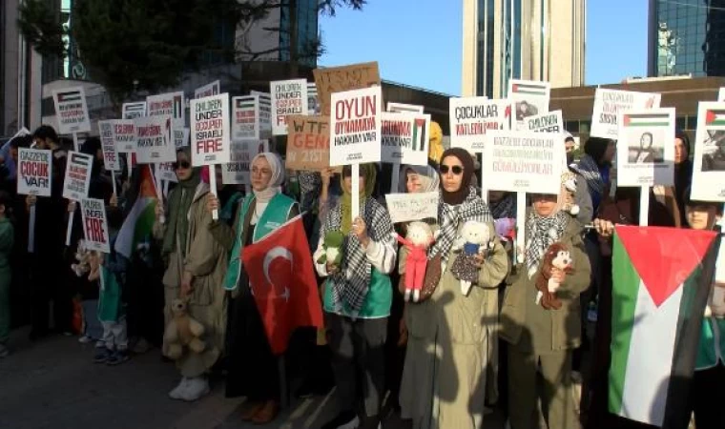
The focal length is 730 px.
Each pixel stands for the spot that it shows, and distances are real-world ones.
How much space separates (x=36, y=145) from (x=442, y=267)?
5773 mm

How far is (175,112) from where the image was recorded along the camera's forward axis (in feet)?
26.4

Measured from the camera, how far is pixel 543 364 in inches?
186

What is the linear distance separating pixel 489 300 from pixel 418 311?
465 mm

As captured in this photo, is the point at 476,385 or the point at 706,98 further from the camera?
the point at 706,98

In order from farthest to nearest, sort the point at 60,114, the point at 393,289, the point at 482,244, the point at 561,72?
the point at 561,72 > the point at 60,114 > the point at 393,289 > the point at 482,244

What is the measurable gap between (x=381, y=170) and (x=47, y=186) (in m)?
3.69

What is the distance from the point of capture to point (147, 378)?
6684 mm

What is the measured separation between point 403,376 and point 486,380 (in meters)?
0.54

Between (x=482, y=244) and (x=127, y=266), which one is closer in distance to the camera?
(x=482, y=244)

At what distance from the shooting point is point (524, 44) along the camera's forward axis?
78.5m

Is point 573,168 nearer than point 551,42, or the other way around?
point 573,168

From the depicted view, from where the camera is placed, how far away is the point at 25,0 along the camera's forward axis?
17438 mm

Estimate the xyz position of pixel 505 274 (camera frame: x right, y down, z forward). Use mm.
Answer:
(888, 371, 4527)

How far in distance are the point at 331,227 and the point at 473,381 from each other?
150 centimetres

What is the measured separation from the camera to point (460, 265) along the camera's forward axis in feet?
14.8

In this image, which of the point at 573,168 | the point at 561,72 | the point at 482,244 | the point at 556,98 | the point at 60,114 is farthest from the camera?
the point at 561,72

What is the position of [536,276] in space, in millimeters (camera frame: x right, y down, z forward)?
(1120, 402, 4680)

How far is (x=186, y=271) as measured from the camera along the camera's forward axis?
5934 millimetres

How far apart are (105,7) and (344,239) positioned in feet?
42.8

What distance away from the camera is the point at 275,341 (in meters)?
5.45

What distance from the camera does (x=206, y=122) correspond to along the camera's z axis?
629 cm

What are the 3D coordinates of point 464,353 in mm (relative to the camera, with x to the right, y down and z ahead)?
(637, 870, 4559)
